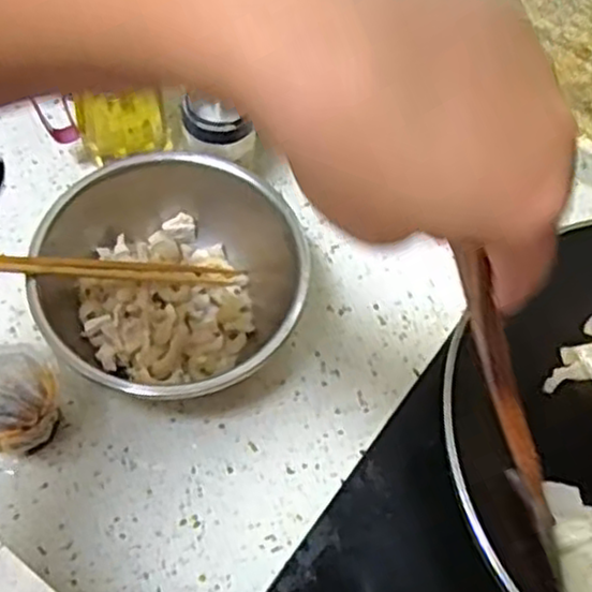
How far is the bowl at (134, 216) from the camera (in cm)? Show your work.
Edge pixels: (25, 279), (310, 279)
Real size ≈ 23.1 cm
Apparent size = 310 - 25 = 285 px
Focal length ≈ 760 px
Distance = focal length × real size / apparent size = 760 × 23.1 / 285 = 61.6 cm
